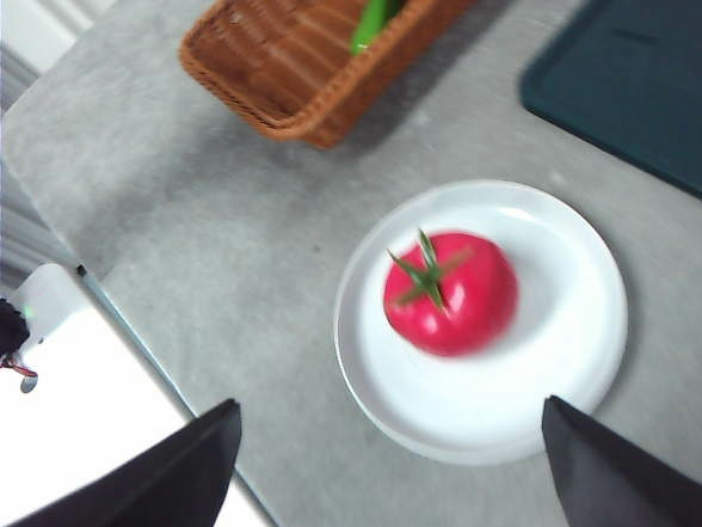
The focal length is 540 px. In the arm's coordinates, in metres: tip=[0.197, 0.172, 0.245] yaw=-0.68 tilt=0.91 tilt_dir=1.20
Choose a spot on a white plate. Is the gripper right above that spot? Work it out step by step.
White plate: at (470, 409)
Going straight down, the gripper lands at: (530, 507)
Offset right in the picture ≈ -0.028 m
Offset up in the picture ≈ 0.056 m
Picture right, in the arm's axes = (cos(yaw), sin(yaw)) = (cos(-0.68), sin(-0.68)) = (0.778, -0.629)
Picture up, in the arm's axes = (-sin(yaw), cos(yaw)) = (0.629, 0.778)
Move = offset right × picture right + offset up × picture up = -0.028 × (0.778, -0.629) + 0.056 × (0.629, 0.778) = (0.013, 0.061) m
Target = tip + move = (0.197, 0.172) + (0.013, 0.061) = (0.210, 0.233) m
Distance to move = √(0.013² + 0.061²) = 0.062 m
Lined up (within 0.02 m)? 0.062 ≥ 0.02, so no
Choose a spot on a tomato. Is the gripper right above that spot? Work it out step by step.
Tomato: at (451, 286)
Going straight down, the gripper lands at: (530, 507)
Offset right in the picture ≈ -0.020 m
Offset up in the picture ≈ 0.106 m
Picture right, in the arm's axes = (cos(yaw), sin(yaw)) = (cos(-0.68), sin(-0.68)) = (0.778, -0.629)
Picture up, in the arm's axes = (-sin(yaw), cos(yaw)) = (0.629, 0.778)
Move = offset right × picture right + offset up × picture up = -0.020 × (0.778, -0.629) + 0.106 × (0.629, 0.778) = (0.051, 0.095) m
Target = tip + move = (0.197, 0.172) + (0.051, 0.095) = (0.248, 0.267) m
Distance to move = √(0.051² + 0.095²) = 0.108 m
Lined up (within 0.02 m)? 0.108 ≥ 0.02, so no
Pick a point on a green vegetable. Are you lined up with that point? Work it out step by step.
Green vegetable: at (373, 20)
Going straight down, the gripper lands at: (530, 507)
Offset right in the picture ≈ -0.077 m
Offset up in the picture ≈ 0.361 m
Picture right, in the arm's axes = (cos(yaw), sin(yaw)) = (cos(-0.68), sin(-0.68)) = (0.778, -0.629)
Picture up, in the arm's axes = (-sin(yaw), cos(yaw)) = (0.629, 0.778)
Move = offset right × picture right + offset up × picture up = -0.077 × (0.778, -0.629) + 0.361 × (0.629, 0.778) = (0.167, 0.329) m
Target = tip + move = (0.197, 0.172) + (0.167, 0.329) = (0.364, 0.501) m
Distance to move = √(0.167² + 0.329²) = 0.369 m
Lined up (within 0.02 m)? 0.369 ≥ 0.02, so no
